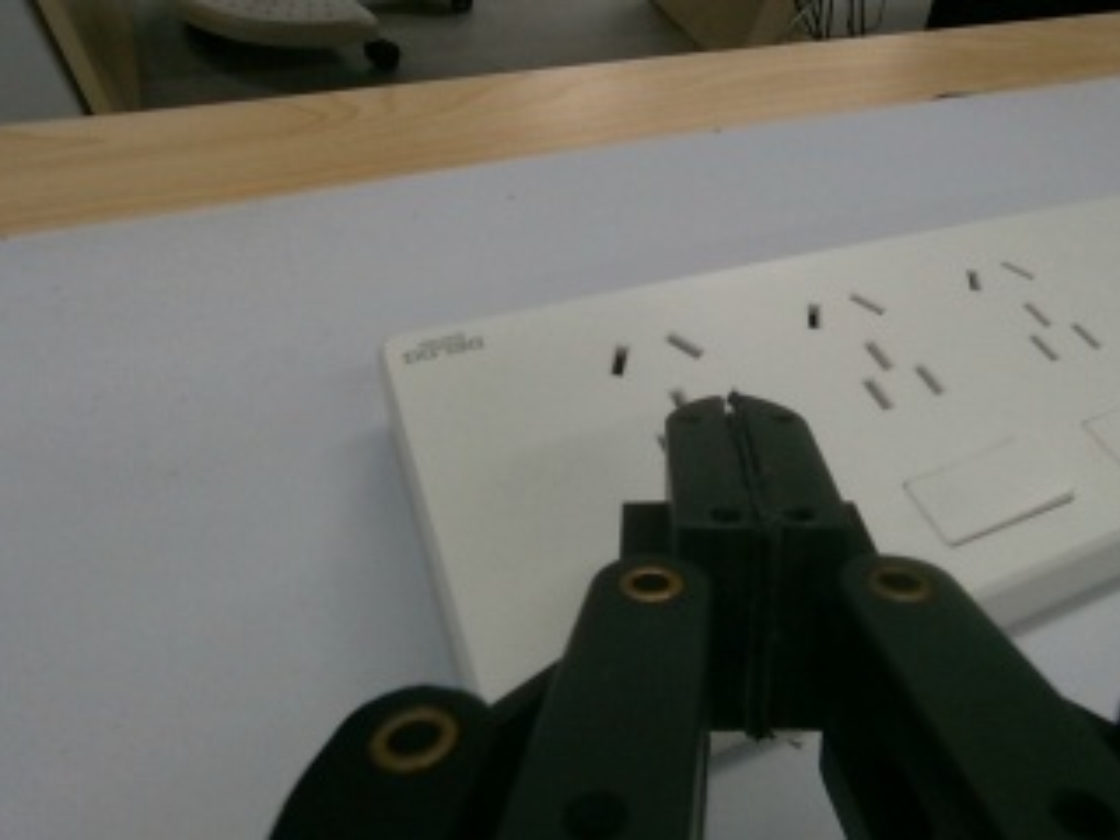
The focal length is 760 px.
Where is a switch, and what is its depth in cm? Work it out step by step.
Position in the image: (1002, 484)
Endpoints: (976, 457), (1004, 525)
Span in pixels = √((1004 − 976)² + (525 − 457)²) = 74 px
True span ≈ 1.3 cm
Distance from the camera = focal length × true span ÷ span in pixels = 760 × 1.3 ÷ 74 = 13.4 cm
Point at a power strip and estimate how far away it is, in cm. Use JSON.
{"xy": [1076, 393], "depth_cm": 15.3}
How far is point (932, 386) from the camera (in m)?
0.150
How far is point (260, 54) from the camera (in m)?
1.524
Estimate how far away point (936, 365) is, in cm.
15.4
